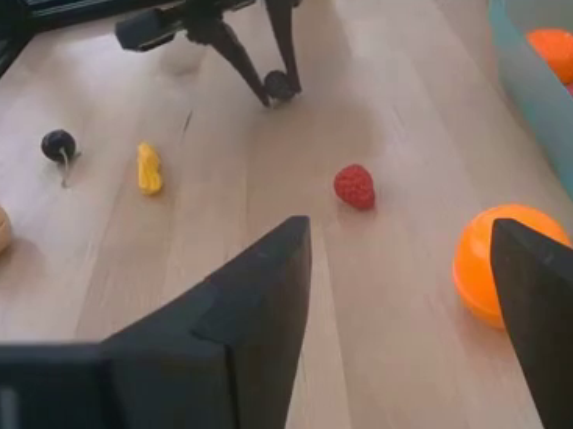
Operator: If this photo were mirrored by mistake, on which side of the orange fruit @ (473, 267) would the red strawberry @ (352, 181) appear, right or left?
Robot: right
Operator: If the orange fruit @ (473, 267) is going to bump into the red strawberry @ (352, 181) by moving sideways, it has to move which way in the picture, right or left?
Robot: left
